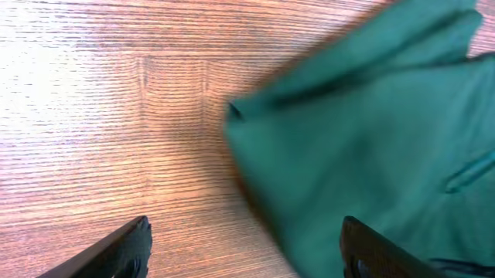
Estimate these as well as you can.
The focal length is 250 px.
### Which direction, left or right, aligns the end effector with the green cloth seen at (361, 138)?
Right

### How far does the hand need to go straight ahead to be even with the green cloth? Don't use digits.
Eleven centimetres

